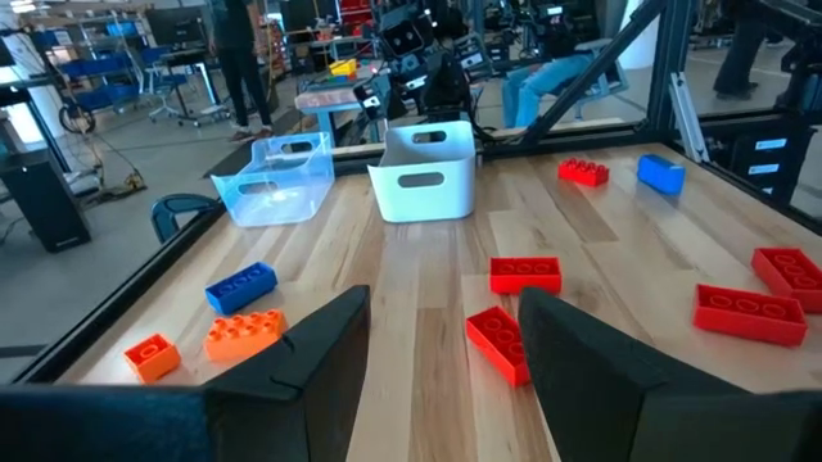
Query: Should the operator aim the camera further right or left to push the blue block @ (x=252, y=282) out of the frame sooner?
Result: Right.
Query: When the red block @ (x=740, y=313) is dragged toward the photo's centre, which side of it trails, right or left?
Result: Right.
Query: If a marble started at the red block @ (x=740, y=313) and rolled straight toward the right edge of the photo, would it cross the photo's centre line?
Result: No.
